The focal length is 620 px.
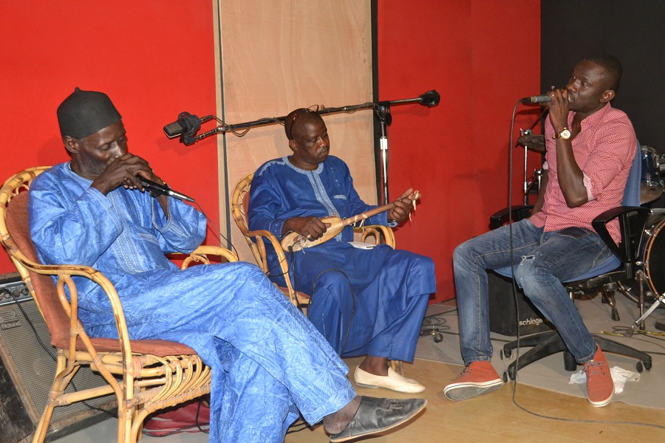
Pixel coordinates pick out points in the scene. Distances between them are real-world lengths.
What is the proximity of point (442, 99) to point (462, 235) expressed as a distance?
42.0 inches

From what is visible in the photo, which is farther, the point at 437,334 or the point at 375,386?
the point at 437,334

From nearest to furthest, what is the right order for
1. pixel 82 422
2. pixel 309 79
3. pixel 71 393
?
1. pixel 71 393
2. pixel 82 422
3. pixel 309 79

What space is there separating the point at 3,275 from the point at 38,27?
1084mm

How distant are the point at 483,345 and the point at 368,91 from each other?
6.34ft

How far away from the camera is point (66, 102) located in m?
2.28

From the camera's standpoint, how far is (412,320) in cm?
292

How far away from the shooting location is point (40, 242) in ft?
6.76

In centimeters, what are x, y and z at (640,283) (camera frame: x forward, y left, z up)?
(379, -187, -37)

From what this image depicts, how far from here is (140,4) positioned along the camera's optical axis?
9.95 ft

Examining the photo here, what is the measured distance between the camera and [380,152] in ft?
13.2

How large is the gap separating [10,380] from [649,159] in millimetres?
3741

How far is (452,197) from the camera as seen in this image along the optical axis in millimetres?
4816

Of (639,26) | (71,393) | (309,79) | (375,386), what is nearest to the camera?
(71,393)

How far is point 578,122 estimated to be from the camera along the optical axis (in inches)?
119

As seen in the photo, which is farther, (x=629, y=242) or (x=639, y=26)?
(x=639, y=26)

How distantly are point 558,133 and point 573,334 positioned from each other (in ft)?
2.96

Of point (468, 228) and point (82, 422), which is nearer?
point (82, 422)

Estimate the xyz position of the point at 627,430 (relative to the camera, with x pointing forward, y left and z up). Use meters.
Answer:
(2.43, -1.15, -0.81)

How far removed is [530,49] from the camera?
17.5 feet

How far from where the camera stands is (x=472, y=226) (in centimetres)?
496

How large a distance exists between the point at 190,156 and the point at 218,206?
0.32 m

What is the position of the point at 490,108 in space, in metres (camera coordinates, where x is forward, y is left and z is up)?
(4.97, -1.26, 0.90)
